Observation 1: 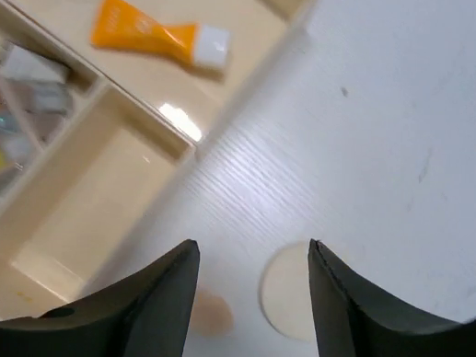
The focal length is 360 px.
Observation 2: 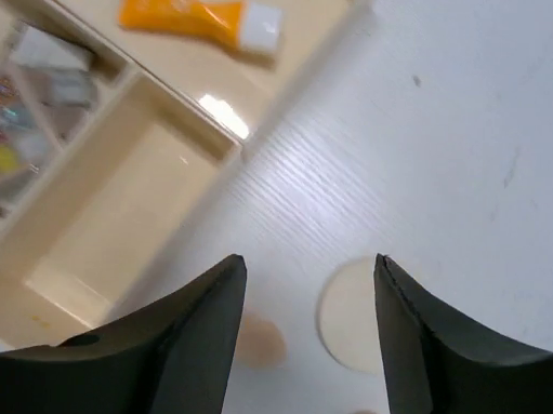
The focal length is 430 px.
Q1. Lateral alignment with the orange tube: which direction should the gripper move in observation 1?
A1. left

